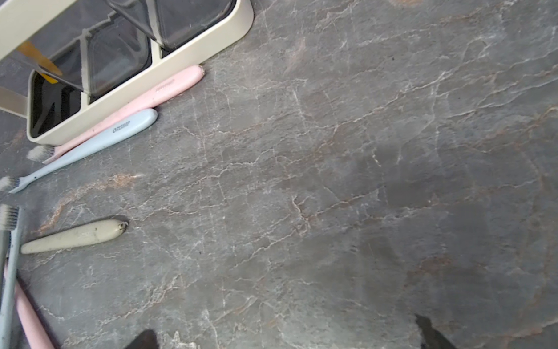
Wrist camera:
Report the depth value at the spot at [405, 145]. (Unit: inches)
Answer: Around 6.5 inches
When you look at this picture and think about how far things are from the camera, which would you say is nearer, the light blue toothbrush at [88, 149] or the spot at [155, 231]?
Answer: The spot at [155, 231]
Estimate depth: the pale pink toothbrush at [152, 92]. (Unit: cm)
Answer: Around 24.2 centimetres
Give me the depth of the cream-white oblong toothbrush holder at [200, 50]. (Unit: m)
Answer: Around 0.228 metres
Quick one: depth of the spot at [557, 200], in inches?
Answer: Around 5.2 inches
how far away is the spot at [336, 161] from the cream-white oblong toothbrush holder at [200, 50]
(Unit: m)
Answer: Around 0.132 metres
